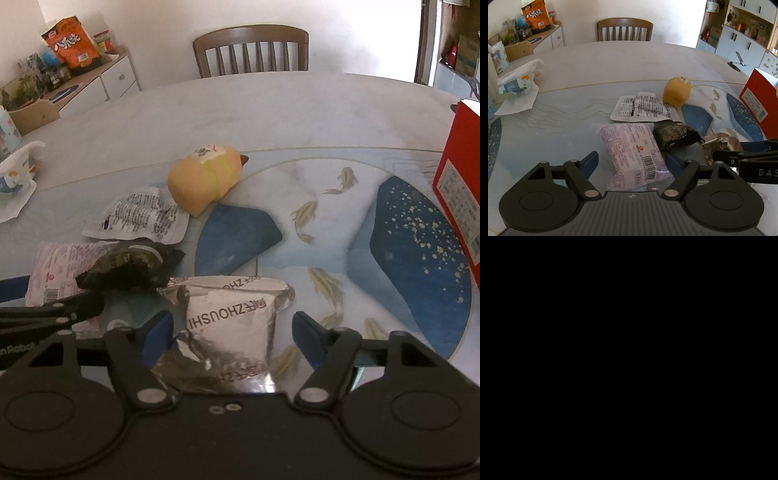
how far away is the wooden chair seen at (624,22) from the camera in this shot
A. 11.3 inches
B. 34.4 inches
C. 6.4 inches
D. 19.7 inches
B
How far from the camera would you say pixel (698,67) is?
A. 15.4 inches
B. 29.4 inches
A
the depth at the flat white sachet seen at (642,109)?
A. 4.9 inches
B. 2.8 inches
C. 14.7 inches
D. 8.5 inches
D
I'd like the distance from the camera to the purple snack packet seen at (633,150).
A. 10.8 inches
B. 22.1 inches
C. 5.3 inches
C
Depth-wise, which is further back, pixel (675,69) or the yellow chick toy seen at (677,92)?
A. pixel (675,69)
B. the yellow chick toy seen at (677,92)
A
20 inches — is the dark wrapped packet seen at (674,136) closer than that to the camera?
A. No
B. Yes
B
